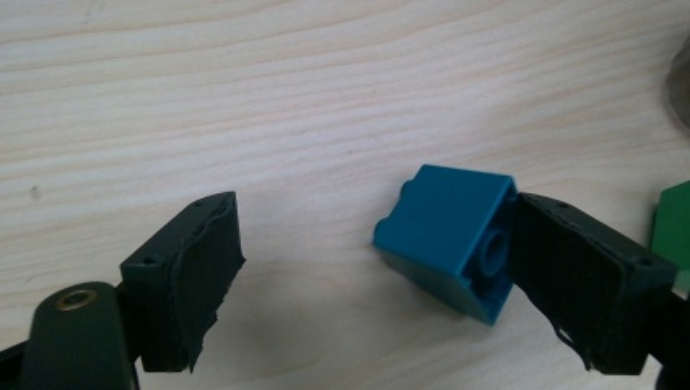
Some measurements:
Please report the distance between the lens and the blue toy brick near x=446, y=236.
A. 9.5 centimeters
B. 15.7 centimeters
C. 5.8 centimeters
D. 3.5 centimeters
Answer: A.
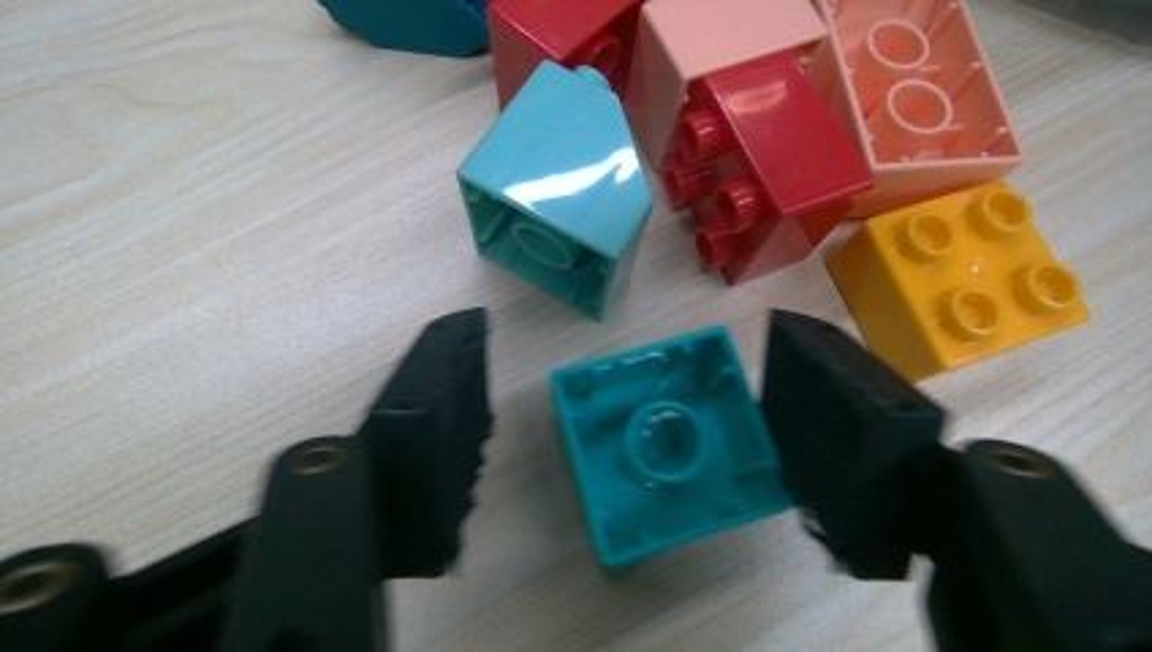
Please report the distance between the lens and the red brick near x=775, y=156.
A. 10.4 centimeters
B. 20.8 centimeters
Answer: A.
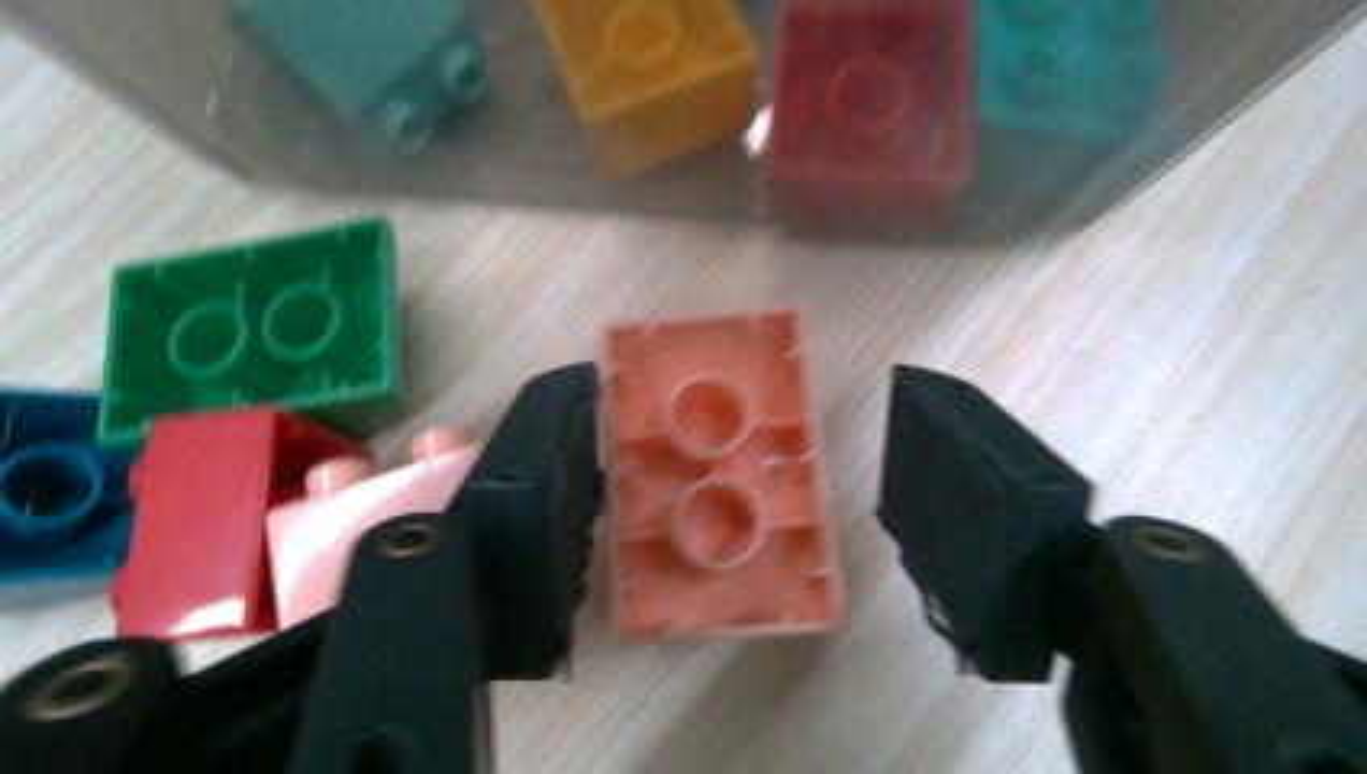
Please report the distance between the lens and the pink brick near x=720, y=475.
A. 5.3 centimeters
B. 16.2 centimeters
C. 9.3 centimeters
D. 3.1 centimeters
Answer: C.
